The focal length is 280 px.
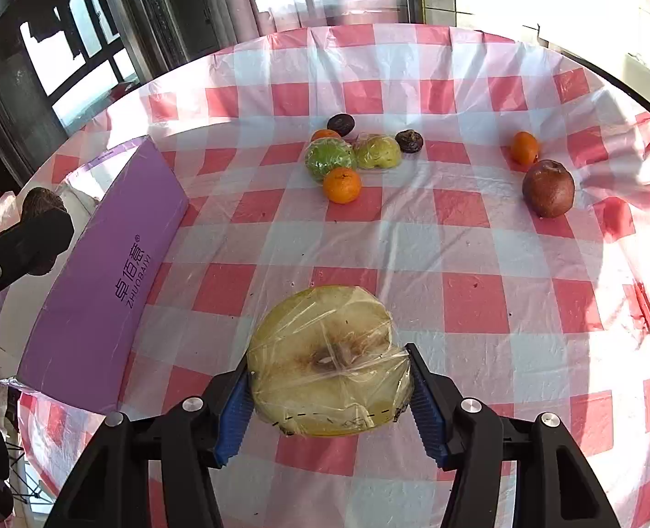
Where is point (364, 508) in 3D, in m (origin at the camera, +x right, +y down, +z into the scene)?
(0.025, 0.159, 0.133)

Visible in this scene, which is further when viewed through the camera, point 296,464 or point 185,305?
point 185,305

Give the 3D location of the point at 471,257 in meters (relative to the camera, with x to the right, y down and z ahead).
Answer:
(0.132, -0.008, 0.232)

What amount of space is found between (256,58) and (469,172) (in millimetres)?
330

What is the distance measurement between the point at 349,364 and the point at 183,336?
201 mm

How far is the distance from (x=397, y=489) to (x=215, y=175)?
0.430 metres

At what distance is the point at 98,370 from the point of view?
0.185 metres

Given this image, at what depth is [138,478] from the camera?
0.155 feet

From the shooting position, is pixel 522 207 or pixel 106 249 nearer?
pixel 106 249

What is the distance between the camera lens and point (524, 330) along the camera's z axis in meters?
0.182

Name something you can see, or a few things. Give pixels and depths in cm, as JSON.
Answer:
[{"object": "small orange", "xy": [524, 147], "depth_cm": 27.7}, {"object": "reddish apple", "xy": [549, 188], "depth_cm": 21.4}, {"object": "small dark fruit", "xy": [340, 123], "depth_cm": 36.6}, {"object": "checked worktop", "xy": [481, 232], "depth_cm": 24.6}, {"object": "purple box", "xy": [114, 292], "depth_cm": 21.9}]

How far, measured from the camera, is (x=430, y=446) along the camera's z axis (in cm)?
7.0

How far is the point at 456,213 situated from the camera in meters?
0.264

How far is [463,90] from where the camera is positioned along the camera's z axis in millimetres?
316

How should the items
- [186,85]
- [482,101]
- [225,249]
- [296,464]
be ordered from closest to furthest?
[296,464] < [225,249] < [482,101] < [186,85]

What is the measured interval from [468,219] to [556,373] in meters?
0.170

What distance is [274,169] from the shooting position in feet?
1.185

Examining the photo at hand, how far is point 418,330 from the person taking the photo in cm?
20.3
